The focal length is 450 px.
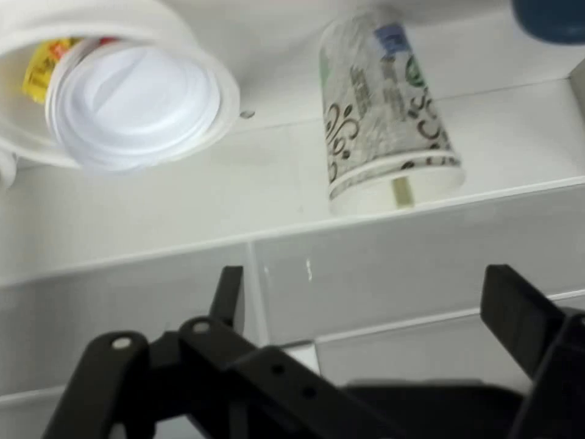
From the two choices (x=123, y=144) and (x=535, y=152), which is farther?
(x=535, y=152)

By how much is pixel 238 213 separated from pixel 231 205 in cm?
1.0

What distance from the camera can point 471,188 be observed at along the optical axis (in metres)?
0.431

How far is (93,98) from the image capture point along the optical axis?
0.238 metres

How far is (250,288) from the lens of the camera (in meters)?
0.418

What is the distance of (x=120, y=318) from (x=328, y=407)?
375mm

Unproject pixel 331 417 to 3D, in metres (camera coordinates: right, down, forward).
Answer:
(0.007, 0.034, 0.076)

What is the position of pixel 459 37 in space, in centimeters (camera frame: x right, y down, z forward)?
(13.4, -14.6, 36.5)

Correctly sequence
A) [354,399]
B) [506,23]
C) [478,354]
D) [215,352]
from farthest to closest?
[478,354] → [506,23] → [215,352] → [354,399]

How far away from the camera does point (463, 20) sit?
0.345 metres

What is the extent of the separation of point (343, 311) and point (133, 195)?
0.229m

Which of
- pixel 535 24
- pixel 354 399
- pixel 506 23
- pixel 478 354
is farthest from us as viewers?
pixel 478 354

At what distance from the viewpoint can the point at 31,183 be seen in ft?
1.393

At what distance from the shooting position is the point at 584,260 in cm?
42.3

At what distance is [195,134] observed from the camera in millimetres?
305

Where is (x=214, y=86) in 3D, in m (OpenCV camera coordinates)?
(-0.049, -0.083, 0.280)

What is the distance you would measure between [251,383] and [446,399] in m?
0.040

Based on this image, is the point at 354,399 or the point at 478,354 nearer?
the point at 354,399

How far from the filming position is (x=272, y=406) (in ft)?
0.273

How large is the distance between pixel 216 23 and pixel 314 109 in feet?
0.494

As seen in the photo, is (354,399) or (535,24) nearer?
(354,399)

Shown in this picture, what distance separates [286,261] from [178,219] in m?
0.111

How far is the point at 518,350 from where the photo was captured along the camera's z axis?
138 millimetres
